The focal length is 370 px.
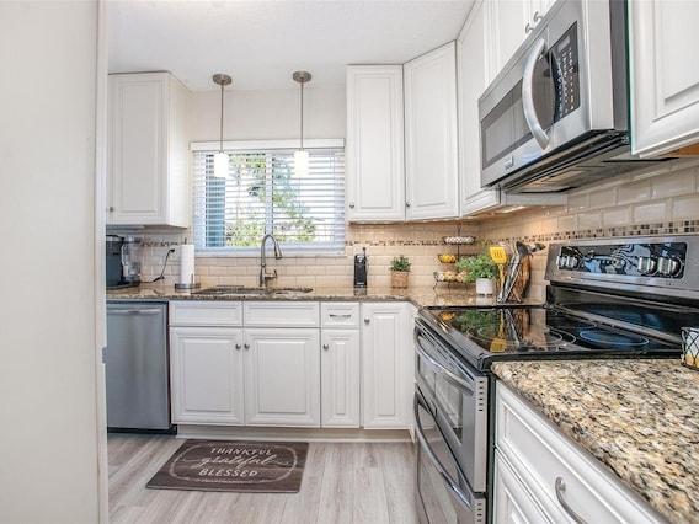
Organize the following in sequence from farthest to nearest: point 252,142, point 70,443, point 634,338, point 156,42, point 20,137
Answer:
point 252,142 > point 156,42 > point 634,338 > point 70,443 > point 20,137

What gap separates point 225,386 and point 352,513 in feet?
3.52

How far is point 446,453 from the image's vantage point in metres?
1.11

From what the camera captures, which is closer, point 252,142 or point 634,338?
point 634,338

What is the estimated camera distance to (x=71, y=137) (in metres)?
0.72

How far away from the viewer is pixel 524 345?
38.0 inches

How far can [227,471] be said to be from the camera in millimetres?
1959

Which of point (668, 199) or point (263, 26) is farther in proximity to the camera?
point (263, 26)

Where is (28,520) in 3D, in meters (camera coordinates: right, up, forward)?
(-0.55, -0.44, 0.61)

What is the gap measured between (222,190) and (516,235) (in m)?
2.19

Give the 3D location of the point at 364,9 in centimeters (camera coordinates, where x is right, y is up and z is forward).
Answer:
(8, 136, 196)

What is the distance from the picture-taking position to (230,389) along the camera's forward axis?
7.48 ft

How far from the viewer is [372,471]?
1.97 meters

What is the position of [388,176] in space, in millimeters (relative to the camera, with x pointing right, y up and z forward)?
(266, 593, 2537)

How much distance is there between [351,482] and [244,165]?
2332mm

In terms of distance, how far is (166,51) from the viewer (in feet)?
7.62

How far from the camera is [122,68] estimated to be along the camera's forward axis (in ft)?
8.15

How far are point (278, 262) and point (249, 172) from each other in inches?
30.0

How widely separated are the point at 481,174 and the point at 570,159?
57 cm

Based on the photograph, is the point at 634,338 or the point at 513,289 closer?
the point at 634,338

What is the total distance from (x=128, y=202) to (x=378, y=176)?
1781 mm

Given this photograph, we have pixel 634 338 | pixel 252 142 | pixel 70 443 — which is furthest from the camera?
pixel 252 142

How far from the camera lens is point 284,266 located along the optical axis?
284cm
